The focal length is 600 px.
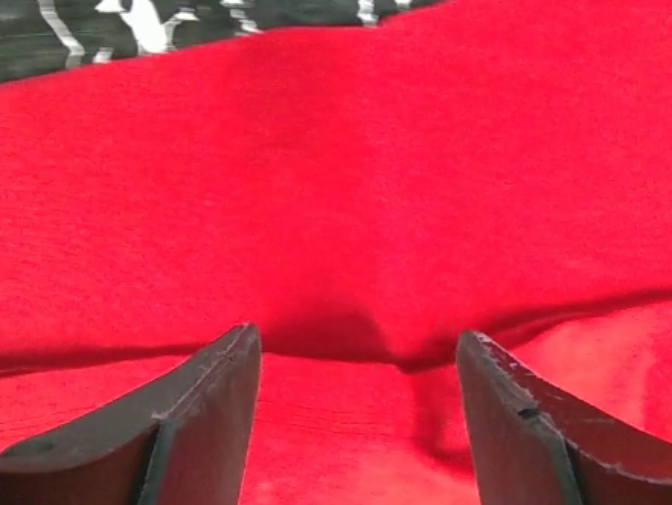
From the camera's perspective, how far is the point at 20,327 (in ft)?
0.649

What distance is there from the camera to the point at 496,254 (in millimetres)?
218

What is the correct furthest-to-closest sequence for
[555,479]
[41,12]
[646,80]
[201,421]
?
[646,80], [41,12], [201,421], [555,479]

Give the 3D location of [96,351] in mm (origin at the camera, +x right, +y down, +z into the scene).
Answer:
(-80, 33, 201)

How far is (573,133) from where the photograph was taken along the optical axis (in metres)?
0.210

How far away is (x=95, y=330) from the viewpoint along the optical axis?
0.200 m

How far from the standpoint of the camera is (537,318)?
22.6 centimetres

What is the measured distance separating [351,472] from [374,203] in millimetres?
91

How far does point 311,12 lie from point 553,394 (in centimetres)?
14.2

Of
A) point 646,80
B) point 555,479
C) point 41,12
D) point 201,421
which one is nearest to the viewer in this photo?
point 555,479

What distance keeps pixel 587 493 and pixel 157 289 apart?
162 millimetres

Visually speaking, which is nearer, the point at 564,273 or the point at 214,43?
the point at 214,43

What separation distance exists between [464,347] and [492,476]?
4.1cm

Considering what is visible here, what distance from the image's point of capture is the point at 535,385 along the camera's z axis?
0.100 metres

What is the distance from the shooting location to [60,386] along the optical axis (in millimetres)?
194

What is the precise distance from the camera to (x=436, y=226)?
212 millimetres

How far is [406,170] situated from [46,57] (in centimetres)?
11.7

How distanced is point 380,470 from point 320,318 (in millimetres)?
56

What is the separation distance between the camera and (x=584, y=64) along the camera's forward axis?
20.4cm

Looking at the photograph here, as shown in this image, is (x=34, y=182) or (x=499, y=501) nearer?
(x=499, y=501)

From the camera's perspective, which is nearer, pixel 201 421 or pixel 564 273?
pixel 201 421

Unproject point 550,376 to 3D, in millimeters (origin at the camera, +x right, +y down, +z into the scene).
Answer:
(83, 48, 225)

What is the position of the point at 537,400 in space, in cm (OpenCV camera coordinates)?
(3.2, 2.4, 9.3)
